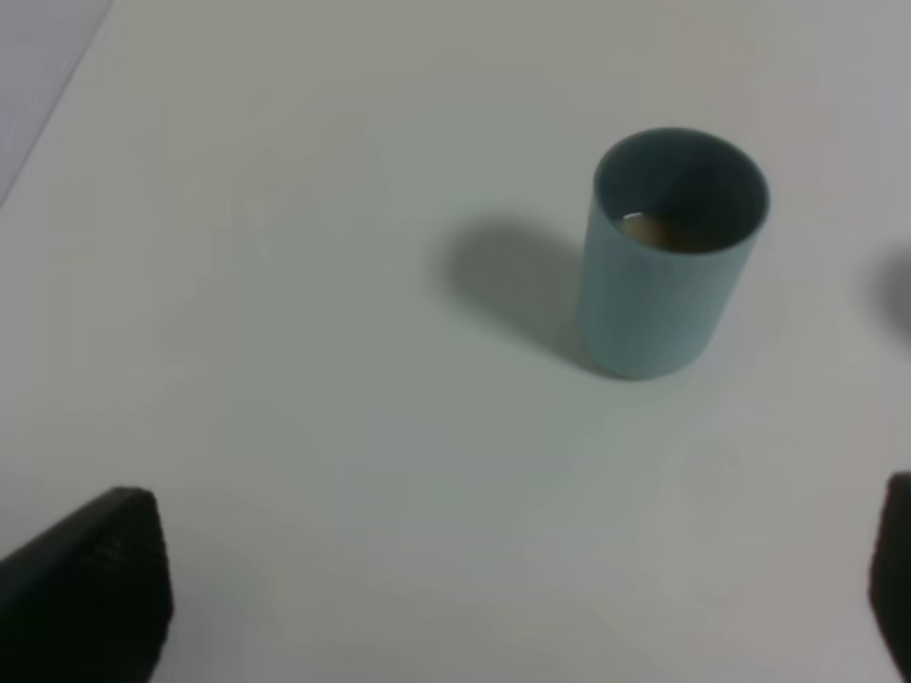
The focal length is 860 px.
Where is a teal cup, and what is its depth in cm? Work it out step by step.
Location: (656, 288)
Edge pixels: (602, 368), (708, 133)
Apparent size = sqrt((708 - 602)^2 + (368 - 133)^2) = 258 px
True size: about 11.0 cm
Depth = focal length * true size / apparent size = 860 * 11.0 / 258 = 36.7 cm
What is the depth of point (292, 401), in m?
0.38
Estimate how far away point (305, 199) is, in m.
0.47
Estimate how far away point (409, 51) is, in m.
0.55
